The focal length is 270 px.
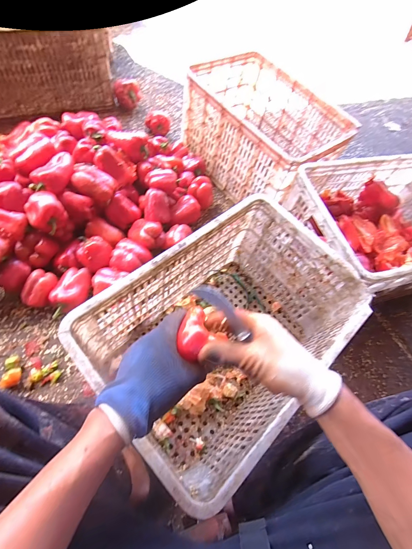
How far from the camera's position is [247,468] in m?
0.384

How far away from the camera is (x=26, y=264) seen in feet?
2.308

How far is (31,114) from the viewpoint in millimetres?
1041

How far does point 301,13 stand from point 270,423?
100.24 inches

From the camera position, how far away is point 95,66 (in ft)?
3.256

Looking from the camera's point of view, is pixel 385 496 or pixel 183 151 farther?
pixel 183 151

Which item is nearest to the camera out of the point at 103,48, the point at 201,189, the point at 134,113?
the point at 201,189

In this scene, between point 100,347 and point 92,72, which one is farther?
point 92,72

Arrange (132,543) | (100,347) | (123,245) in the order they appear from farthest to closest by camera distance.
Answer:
(123,245), (100,347), (132,543)

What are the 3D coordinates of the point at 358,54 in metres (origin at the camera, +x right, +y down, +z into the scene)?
(0.956, -1.382, 1.725)

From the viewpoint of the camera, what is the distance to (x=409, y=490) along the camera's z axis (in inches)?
10.41

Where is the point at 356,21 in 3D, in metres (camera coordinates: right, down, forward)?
(0.924, -1.556, 1.688)

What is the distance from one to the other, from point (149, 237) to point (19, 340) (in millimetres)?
412

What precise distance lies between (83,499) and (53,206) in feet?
2.050

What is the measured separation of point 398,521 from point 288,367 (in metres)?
0.174

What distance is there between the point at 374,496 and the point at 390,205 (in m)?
0.727

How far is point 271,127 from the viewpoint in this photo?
3.430 ft

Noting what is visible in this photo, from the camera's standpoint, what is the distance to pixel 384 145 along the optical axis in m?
1.150

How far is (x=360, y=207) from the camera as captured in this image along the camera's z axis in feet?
2.552

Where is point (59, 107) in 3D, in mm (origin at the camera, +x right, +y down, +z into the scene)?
(-563, -642, 1058)

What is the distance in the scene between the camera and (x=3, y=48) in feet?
2.849

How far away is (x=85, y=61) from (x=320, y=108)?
0.826 metres

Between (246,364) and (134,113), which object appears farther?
(134,113)
